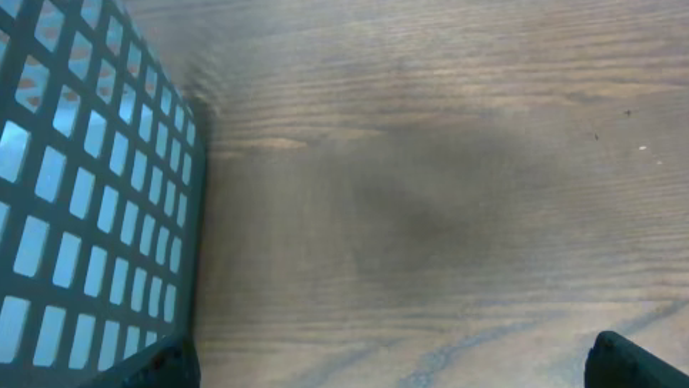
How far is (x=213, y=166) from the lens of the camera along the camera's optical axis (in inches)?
18.05

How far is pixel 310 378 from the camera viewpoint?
36.2 cm

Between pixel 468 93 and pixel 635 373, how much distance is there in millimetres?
384

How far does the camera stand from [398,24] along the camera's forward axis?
47.8cm

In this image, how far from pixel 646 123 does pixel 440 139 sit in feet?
0.595

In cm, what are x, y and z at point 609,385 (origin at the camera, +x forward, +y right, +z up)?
(8.1, 5.0, -3.6)

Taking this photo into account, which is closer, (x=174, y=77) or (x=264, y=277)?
(x=264, y=277)

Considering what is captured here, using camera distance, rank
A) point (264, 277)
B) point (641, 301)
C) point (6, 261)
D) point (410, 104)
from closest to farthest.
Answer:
point (6, 261)
point (641, 301)
point (264, 277)
point (410, 104)

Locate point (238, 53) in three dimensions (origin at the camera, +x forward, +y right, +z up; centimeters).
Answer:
(50.9, -11.1, 15.0)

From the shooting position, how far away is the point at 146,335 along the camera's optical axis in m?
0.321

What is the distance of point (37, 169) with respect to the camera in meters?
0.230

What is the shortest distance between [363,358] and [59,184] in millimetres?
234

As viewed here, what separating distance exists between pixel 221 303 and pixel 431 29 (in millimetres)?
330

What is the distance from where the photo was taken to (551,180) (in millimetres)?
378

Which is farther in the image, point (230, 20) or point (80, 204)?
point (230, 20)

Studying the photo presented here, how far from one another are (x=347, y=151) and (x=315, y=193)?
48 millimetres

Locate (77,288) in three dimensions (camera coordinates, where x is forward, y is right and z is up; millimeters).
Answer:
(251, -136, -49)

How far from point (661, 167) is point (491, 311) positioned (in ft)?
0.621

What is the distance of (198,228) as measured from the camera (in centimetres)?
43.3

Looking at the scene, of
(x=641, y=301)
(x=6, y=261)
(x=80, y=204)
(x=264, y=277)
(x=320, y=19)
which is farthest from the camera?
(x=320, y=19)

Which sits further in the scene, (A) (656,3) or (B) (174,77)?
(B) (174,77)

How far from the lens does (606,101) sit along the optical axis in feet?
1.295

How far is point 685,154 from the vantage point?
0.361 metres
